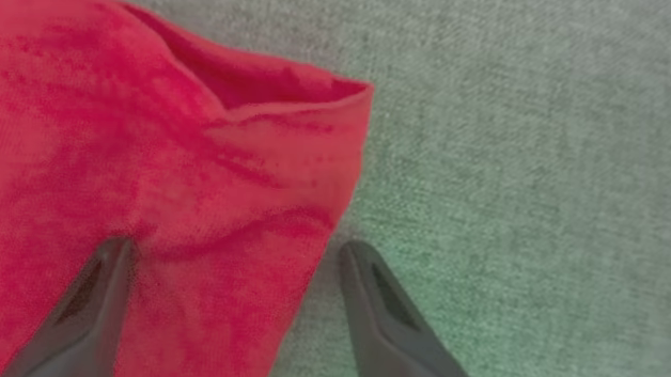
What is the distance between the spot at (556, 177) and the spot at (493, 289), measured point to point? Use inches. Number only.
1.2
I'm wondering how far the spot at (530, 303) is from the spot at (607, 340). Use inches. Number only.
0.9
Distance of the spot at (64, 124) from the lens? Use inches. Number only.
3.6
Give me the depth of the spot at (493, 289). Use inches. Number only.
5.3
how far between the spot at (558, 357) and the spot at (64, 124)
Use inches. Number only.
4.9
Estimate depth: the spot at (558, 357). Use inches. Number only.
5.5
